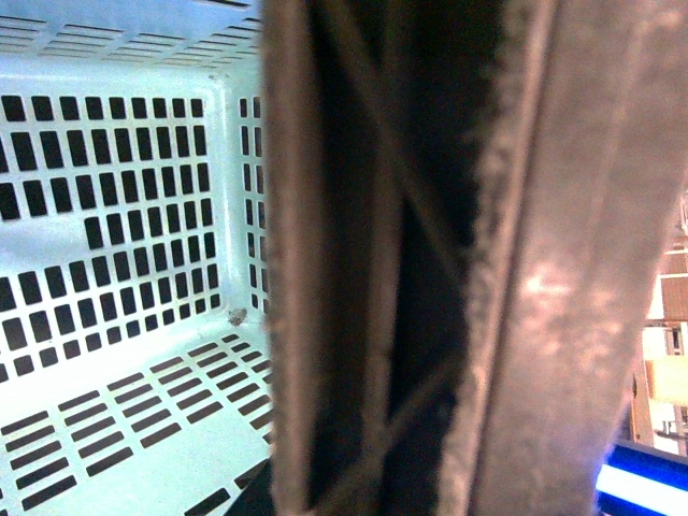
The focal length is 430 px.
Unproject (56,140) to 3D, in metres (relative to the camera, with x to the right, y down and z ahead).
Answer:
(-0.165, -0.071, 0.244)

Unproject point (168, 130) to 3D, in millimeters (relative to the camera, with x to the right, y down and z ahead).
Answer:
(-119, -90, 289)

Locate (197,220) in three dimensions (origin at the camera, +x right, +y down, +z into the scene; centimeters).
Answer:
(-11.1, -3.3, 32.6)

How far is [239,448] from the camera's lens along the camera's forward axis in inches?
10.09

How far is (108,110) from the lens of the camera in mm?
258

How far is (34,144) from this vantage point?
23.7 centimetres

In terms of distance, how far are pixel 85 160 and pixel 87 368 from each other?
5.58 inches

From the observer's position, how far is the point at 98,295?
28.9 centimetres

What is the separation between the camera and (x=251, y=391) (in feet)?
0.986

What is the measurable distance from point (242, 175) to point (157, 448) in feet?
0.631

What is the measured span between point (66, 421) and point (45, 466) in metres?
0.035

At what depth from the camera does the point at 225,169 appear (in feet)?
1.073

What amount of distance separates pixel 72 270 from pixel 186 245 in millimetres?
78

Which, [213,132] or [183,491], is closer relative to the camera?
[183,491]

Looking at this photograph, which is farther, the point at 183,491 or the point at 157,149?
the point at 157,149

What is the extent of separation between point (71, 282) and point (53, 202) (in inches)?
2.08

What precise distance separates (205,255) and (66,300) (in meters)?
0.101

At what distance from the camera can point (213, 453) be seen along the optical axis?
0.831ft

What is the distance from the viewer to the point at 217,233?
342 millimetres

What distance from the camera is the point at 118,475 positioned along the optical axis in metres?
0.237
